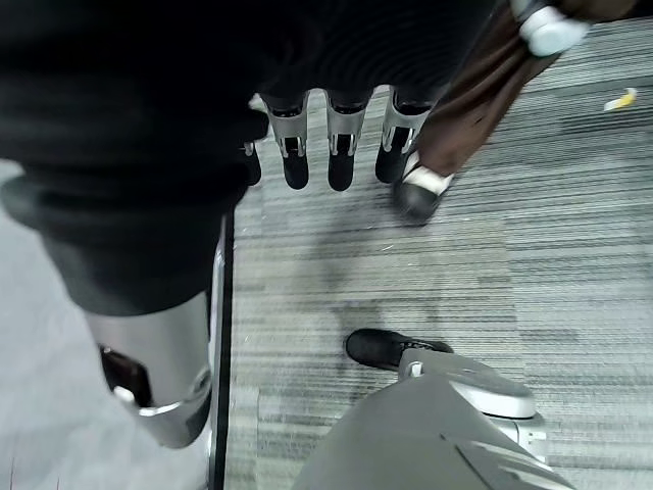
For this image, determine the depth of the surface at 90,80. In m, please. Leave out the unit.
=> 0.047
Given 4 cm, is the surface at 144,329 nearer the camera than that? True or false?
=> False
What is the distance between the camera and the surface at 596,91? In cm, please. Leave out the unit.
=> 62.2
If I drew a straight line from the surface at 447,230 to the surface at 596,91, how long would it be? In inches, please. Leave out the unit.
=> 15.3
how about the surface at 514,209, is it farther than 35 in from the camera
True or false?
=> False
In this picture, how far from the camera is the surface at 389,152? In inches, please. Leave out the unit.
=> 6.4
